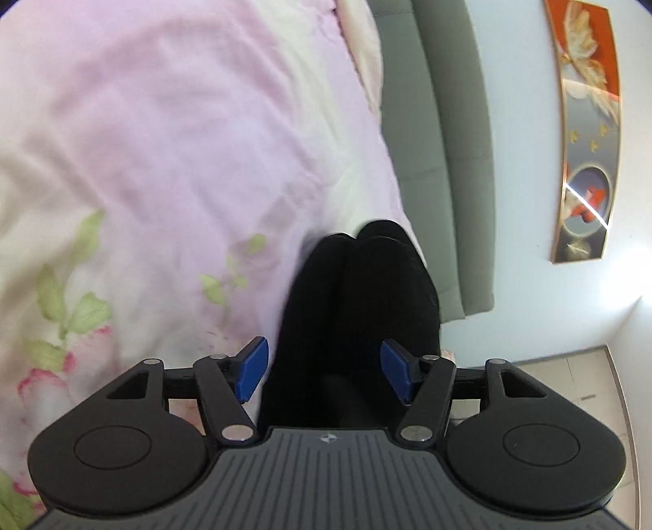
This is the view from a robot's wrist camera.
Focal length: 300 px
> Pixel [472, 389] from pixel [498, 102], distance (cm)? Reply in plain English.
The 3D distance between pixel [472, 389] and pixel [498, 102] comes to 148.4 cm.
> Is pixel [414, 152] nearer than 60 cm to the camera or not?
no
> From the camera, how far is pixel [168, 394] (cm)? Reply in plain English.
The distance between the lens and pixel [168, 394] is 8.4 cm.
> Can you tell me which is farther away, pixel [462, 51] or pixel [472, 389]? Reply in plain English.
From the camera's viewpoint, the farther of pixel [462, 51] and pixel [472, 389] is pixel [462, 51].
